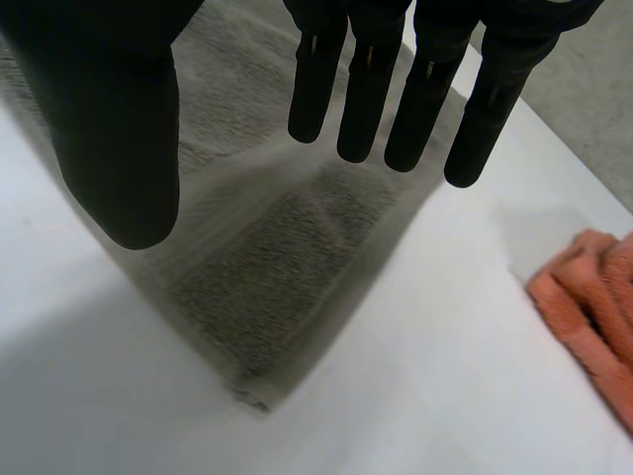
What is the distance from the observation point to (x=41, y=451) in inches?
4.51

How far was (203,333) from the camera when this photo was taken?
154mm

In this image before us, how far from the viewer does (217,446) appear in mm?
136

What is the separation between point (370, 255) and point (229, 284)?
3.52 inches

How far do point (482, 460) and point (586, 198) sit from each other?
1.380 feet

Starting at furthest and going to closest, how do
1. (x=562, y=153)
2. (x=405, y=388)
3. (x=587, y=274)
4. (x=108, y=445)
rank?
(x=562, y=153)
(x=587, y=274)
(x=405, y=388)
(x=108, y=445)

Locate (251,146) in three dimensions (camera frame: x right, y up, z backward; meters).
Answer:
(-0.035, 0.049, -0.221)

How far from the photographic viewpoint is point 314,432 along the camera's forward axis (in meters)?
0.157

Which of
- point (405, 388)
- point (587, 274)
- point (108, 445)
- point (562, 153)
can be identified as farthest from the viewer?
point (562, 153)

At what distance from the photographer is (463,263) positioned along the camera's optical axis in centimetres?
27.0

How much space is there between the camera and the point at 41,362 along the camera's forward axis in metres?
0.125

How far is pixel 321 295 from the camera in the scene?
0.194 meters

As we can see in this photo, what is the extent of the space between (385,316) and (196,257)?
0.103 metres

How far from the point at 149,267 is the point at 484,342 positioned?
196 mm

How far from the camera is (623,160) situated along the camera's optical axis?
0.544 meters

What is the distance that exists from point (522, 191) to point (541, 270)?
10.6 centimetres

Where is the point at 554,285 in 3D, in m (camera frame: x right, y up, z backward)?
(0.175, -0.037, -0.280)

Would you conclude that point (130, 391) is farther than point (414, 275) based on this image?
No

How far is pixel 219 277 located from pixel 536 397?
204 mm

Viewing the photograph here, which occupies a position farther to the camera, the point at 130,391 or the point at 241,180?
the point at 241,180

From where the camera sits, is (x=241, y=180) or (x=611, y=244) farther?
(x=611, y=244)

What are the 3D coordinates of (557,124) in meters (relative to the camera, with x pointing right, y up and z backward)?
(0.366, 0.165, -0.579)

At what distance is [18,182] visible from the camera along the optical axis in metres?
0.148
